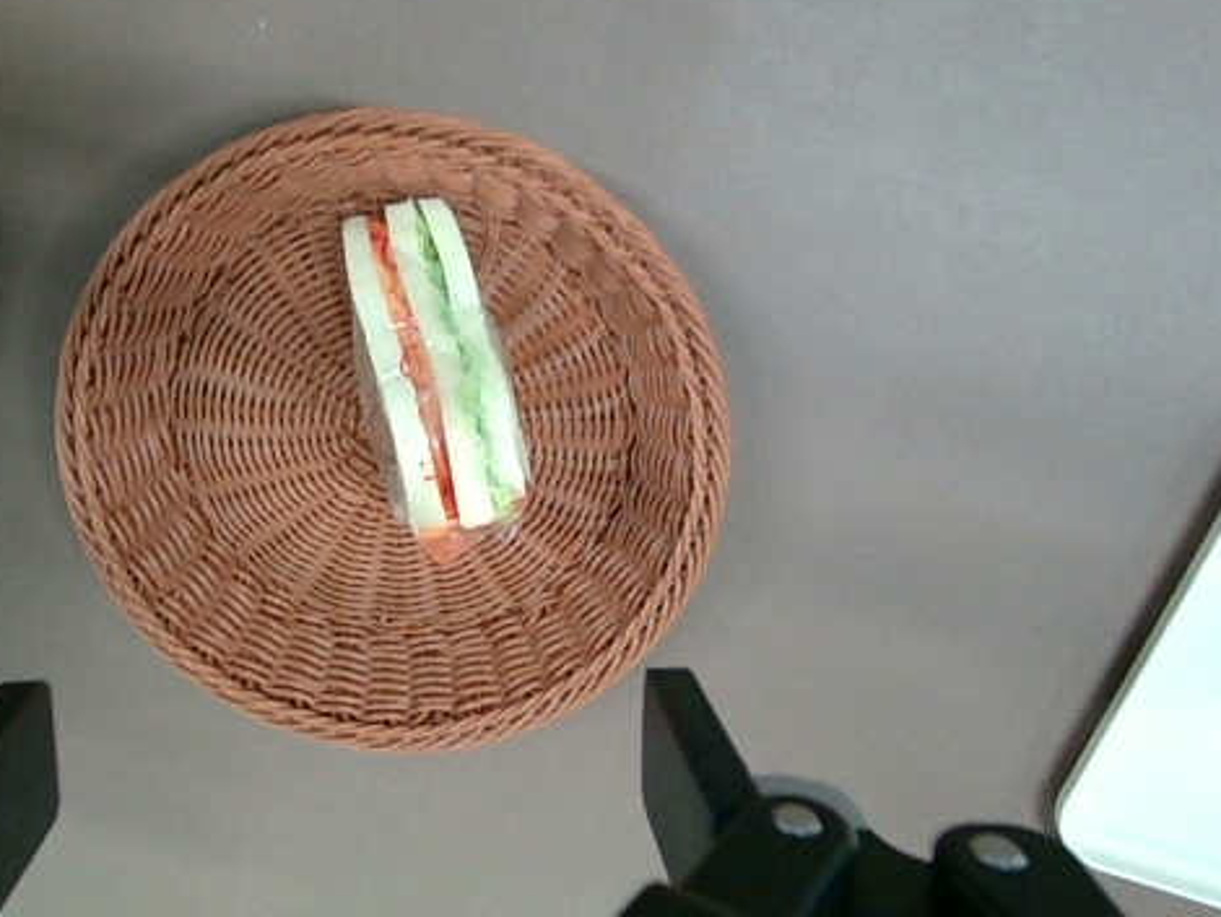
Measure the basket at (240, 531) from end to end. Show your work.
Actual size ≈ 29.0 cm
Endpoints: (157, 195), (629, 667)
Apparent size = √((629 − 157)² + (667 − 195)²) = 668 px
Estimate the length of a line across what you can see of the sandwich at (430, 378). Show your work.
Actual size ≈ 5.3 cm
Endpoints: (369, 393), (503, 361)
Apparent size = √((503 − 369)² + (393 − 361)²) = 138 px
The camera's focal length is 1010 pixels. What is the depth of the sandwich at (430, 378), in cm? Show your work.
Distance = focal length × actual size ÷ apparent size = 1010 × 5.3 ÷ 138 = 38.8 cm
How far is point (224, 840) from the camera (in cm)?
55.4
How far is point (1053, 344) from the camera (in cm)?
46.6
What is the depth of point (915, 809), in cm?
53.2
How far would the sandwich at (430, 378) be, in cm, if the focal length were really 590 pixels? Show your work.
Distance = focal length × actual size ÷ apparent size = 590 × 5.3 ÷ 138 = 22.7 cm
